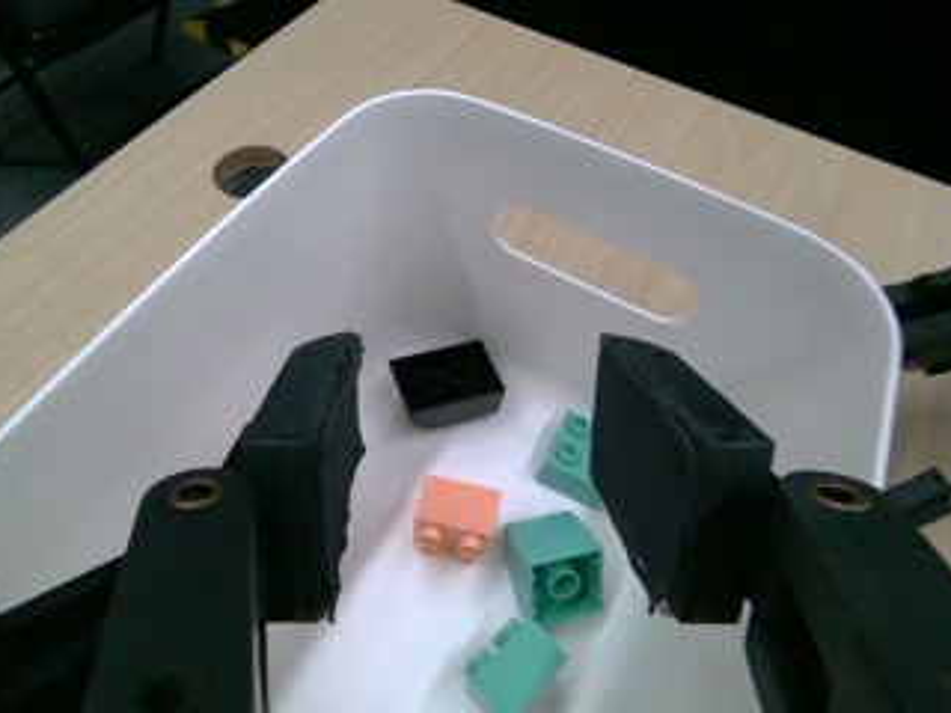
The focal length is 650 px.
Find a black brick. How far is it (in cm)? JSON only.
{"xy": [444, 384], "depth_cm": 29.9}
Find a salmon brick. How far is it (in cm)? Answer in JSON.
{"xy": [459, 518], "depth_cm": 25.5}
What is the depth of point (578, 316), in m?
0.271
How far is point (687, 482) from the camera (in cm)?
7.5
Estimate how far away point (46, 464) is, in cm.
16.4
